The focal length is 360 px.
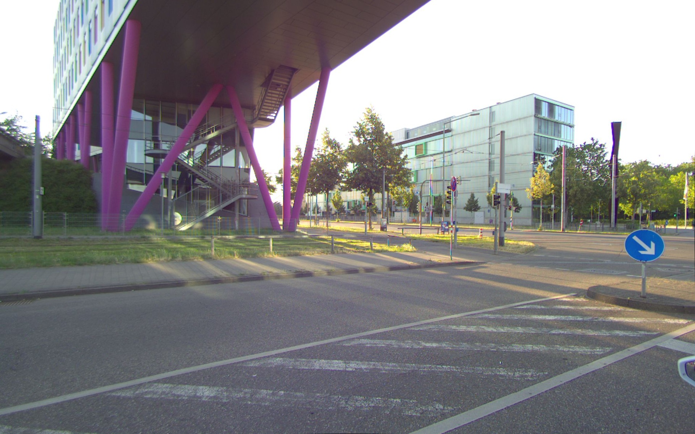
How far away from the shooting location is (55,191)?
2884cm

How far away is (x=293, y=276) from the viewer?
9.56 m

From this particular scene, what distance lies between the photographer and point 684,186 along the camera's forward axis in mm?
72006

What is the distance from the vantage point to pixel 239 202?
3597cm

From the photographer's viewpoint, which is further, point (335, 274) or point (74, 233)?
point (74, 233)

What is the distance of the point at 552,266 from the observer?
1201 cm

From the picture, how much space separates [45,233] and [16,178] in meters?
13.0

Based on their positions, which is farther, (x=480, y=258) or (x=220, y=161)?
(x=220, y=161)

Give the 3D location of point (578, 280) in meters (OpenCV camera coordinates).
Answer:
(5.95, 1.51, 9.25)

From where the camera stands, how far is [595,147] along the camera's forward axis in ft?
220

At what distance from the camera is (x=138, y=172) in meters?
33.2

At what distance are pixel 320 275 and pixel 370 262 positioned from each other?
104 inches

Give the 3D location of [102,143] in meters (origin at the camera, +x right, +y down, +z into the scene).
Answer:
(-17.70, -5.22, 25.53)

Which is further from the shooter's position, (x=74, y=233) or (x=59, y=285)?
(x=74, y=233)

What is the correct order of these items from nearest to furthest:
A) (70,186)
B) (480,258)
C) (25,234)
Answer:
(480,258), (25,234), (70,186)

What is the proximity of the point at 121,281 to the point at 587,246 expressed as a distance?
21452mm

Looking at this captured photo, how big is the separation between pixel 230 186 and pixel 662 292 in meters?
29.5

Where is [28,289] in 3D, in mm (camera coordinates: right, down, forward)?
(-6306, 1327, 6987)

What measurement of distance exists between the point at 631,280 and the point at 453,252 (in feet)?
27.9

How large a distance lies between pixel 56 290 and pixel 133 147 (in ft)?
101

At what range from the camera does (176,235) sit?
70.4ft

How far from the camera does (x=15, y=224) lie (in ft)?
81.6

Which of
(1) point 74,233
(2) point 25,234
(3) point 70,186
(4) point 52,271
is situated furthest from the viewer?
(3) point 70,186
